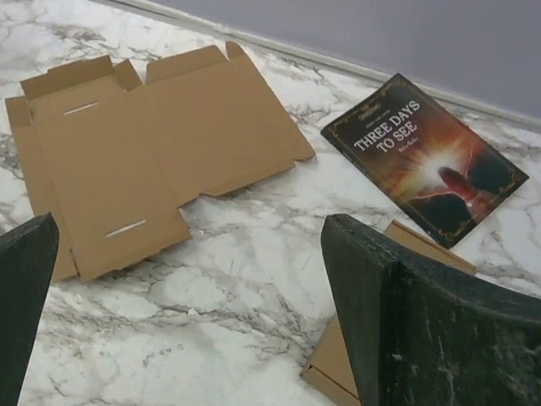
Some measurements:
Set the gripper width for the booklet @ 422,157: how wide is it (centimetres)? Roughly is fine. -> 20 cm
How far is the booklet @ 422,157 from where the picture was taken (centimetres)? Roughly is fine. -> 56 cm
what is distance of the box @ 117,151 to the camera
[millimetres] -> 583 mm
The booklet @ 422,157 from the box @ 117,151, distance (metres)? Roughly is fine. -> 0.39 m
